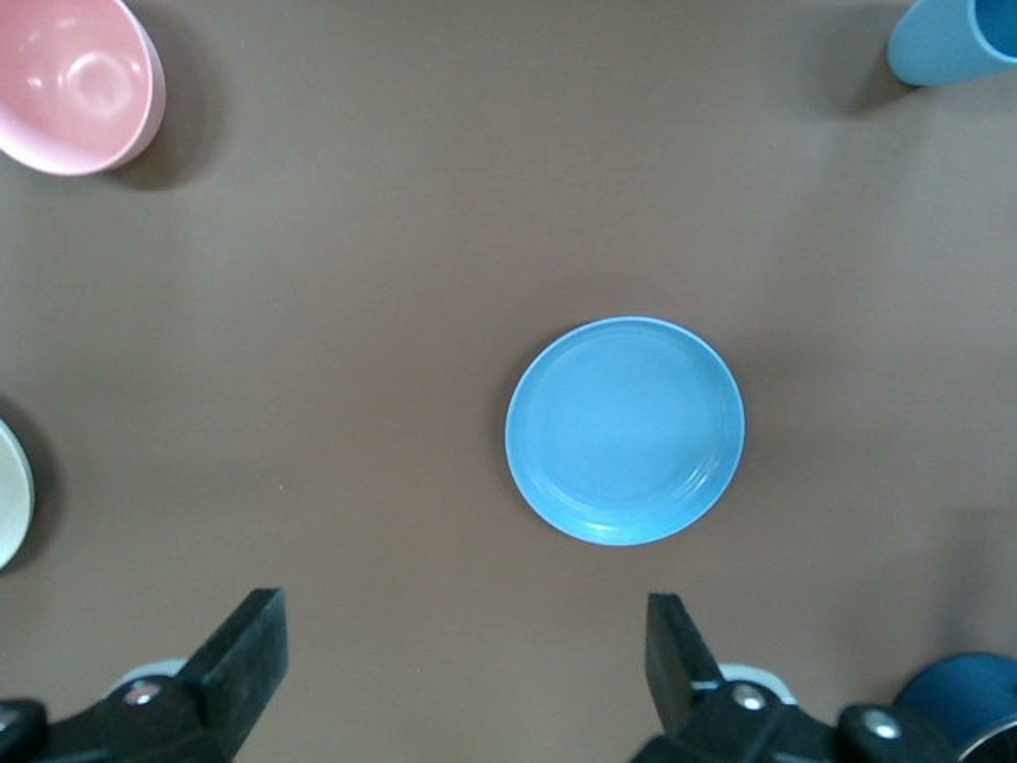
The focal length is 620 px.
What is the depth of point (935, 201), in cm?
49.0
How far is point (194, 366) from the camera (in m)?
0.520
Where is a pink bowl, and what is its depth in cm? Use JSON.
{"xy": [83, 80], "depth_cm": 46.3}
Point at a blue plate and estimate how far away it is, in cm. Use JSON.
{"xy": [626, 414], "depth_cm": 52.7}
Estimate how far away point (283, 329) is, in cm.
51.3
